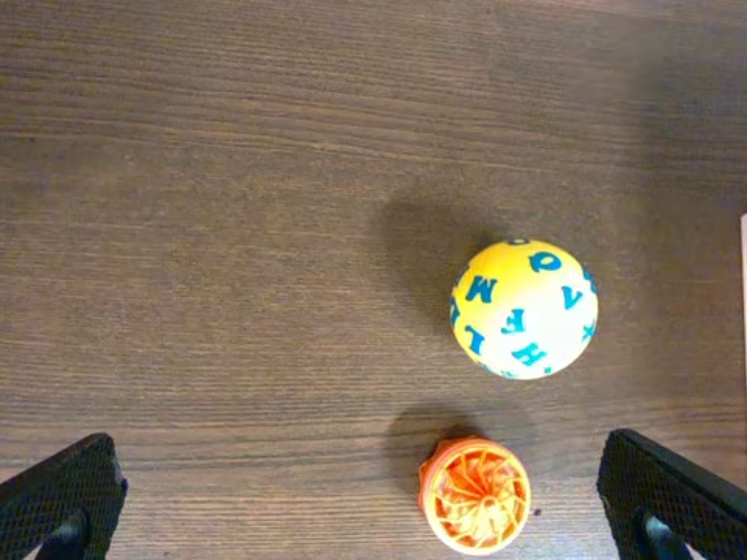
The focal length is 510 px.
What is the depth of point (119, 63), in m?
0.265
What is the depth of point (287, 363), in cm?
25.7
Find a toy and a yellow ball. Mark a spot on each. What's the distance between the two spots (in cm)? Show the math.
Toy: pixel (473, 475), depth ≈ 23.8 cm
Yellow ball: pixel (525, 304), depth ≈ 21.1 cm
Difference in the image plane ≈ 8.3 cm
Depth difference = 23.8 − 21.1 = 2.7 cm
Straight-line distance = √(difference in the image plane² + depth difference²) = √(8.3² + 2.7²) = 8.7 cm
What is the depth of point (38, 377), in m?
0.240
